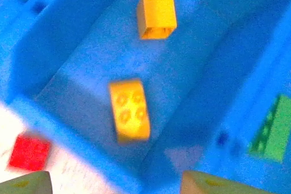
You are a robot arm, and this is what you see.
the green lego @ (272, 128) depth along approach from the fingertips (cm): 13.2
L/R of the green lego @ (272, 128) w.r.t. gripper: right
